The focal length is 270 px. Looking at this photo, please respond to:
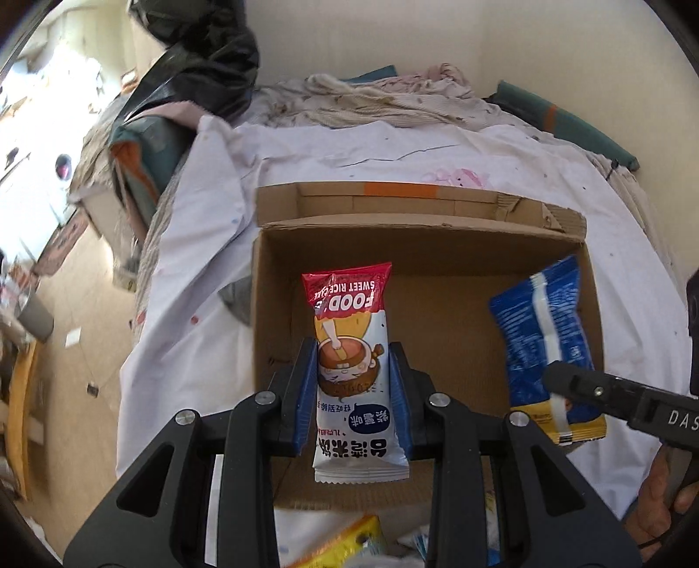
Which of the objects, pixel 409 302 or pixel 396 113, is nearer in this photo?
pixel 409 302

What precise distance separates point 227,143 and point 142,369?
39.6 cm

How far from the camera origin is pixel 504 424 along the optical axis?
63 millimetres

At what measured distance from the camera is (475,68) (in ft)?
4.003

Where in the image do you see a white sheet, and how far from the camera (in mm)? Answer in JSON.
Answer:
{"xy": [393, 149], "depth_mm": 609}

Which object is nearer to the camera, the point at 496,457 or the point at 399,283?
the point at 496,457

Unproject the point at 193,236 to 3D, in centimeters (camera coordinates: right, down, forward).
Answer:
(-23.0, -6.4, 34.1)

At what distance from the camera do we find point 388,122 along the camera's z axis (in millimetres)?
705

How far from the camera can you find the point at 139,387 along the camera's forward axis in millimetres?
211

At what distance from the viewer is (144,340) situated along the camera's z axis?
0.232 meters

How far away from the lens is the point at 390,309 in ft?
0.843

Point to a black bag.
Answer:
(205, 57)

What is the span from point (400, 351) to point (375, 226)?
0.089 meters

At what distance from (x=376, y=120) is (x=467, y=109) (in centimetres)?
41.6

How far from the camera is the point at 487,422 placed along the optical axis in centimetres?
6.8

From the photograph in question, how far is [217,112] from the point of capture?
0.489 metres

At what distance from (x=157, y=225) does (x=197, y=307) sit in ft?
0.574

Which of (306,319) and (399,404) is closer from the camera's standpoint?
(399,404)

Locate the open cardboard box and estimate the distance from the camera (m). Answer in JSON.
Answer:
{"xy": [420, 245], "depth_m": 0.198}

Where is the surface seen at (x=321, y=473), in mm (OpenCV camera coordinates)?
(-14, 91, 103)
